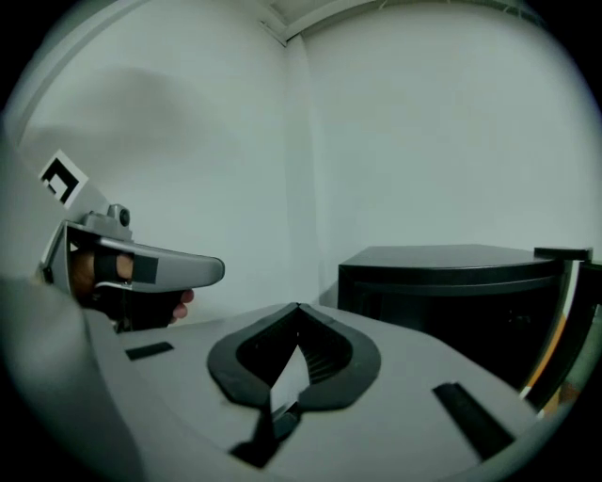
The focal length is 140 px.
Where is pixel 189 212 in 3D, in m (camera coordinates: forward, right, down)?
(0.336, -0.311, -0.067)

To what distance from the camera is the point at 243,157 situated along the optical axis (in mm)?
464

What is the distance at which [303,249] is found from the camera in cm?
56.1

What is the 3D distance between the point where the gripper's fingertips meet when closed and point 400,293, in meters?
0.13

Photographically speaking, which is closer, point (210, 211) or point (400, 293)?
point (400, 293)

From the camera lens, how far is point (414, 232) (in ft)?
1.29

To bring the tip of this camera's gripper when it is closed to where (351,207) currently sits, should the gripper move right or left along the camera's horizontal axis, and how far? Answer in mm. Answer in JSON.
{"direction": "right", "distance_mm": 197}

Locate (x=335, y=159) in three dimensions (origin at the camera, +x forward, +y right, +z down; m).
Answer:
(0.529, 0.142, -0.312)

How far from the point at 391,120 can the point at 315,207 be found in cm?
45.5

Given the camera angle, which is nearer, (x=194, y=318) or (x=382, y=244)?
(x=194, y=318)

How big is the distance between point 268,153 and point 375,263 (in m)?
0.59

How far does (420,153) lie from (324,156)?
367 millimetres

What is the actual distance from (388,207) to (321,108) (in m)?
0.56

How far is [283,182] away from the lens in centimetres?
60.9

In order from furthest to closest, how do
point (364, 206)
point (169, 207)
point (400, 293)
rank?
point (364, 206) → point (169, 207) → point (400, 293)

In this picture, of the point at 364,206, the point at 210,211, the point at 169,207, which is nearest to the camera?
the point at 169,207

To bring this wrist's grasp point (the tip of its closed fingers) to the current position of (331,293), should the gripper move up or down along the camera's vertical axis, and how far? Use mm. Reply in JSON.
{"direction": "down", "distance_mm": 187}

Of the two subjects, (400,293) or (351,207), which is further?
(351,207)

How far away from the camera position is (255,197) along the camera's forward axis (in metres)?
0.51

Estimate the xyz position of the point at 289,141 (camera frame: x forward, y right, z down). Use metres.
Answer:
(0.595, -0.053, -0.445)

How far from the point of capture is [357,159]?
0.48 metres

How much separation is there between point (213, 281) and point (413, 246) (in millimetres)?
515

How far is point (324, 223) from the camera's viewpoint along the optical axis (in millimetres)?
558

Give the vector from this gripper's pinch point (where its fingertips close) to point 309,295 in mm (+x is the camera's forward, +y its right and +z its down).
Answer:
(438, 45, 183)

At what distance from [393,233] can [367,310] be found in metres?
0.36

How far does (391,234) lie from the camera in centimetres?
43.6

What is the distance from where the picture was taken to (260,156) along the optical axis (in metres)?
0.52
